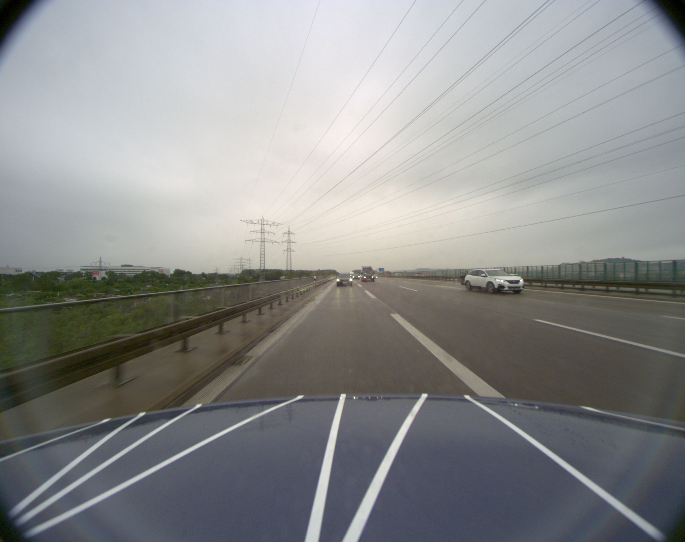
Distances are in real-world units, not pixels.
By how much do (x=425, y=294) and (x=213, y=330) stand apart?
13286 millimetres

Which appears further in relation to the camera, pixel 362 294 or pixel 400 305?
pixel 362 294

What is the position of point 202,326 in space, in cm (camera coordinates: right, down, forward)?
(-263, 99, 446)

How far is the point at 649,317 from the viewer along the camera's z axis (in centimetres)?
708

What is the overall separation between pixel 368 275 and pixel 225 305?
117 ft

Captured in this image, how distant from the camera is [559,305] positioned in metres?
9.78

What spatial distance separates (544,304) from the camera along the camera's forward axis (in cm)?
1030

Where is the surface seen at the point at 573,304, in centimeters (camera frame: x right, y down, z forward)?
(965, 128, 1011)

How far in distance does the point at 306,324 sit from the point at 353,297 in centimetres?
771

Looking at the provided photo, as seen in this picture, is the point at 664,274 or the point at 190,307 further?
the point at 664,274

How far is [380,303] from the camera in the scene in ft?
39.6

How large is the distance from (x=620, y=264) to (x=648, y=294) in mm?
27130

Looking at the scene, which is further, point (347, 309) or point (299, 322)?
point (347, 309)

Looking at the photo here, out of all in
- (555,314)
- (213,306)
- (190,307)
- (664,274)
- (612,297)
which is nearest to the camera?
(190,307)

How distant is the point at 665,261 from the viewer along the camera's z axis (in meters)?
26.0

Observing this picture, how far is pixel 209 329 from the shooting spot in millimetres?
4796

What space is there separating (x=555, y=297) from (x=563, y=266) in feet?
115

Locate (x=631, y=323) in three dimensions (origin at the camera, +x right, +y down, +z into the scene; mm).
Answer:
(7852, 1345, 6573)

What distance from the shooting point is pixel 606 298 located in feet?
39.3

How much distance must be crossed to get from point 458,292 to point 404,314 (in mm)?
9793

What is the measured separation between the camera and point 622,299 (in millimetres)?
11041

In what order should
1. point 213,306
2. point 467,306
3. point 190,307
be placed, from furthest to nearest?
point 467,306, point 213,306, point 190,307

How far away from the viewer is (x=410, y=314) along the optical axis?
28.7ft
